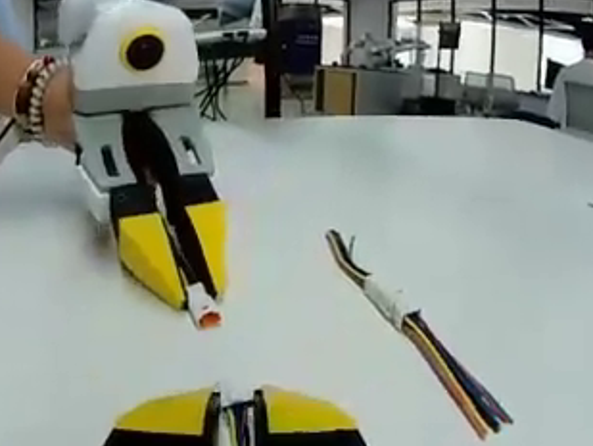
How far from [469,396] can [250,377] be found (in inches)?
3.24

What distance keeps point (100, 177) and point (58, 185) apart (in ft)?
0.61

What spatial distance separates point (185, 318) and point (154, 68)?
5.40 inches

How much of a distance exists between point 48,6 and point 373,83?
485.9 centimetres

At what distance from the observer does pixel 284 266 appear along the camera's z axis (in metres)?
0.22

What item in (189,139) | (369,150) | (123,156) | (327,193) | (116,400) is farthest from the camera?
(369,150)

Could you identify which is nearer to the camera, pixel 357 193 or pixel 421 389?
pixel 421 389

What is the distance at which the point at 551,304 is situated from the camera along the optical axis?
7.36 inches

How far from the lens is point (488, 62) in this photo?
5.28 meters

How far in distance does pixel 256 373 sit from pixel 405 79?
539.9cm

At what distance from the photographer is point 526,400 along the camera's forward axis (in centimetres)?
12.8

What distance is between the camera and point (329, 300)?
0.19 meters

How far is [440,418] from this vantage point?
0.12 m

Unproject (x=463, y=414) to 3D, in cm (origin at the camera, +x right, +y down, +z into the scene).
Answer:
(6.2, 6.7, 12.5)

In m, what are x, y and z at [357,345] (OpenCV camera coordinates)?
(0.026, 0.050, 0.161)

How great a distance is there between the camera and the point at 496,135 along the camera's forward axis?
697 millimetres

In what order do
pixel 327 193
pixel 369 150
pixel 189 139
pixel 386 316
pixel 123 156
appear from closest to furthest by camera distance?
pixel 386 316 < pixel 123 156 < pixel 189 139 < pixel 327 193 < pixel 369 150

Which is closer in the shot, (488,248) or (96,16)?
(96,16)

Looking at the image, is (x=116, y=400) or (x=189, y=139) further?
(x=189, y=139)

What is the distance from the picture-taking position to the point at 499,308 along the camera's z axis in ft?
0.61

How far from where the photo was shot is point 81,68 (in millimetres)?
191

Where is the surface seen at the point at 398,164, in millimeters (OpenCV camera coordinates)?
(113, -63, 435)

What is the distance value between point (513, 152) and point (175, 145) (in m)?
0.53
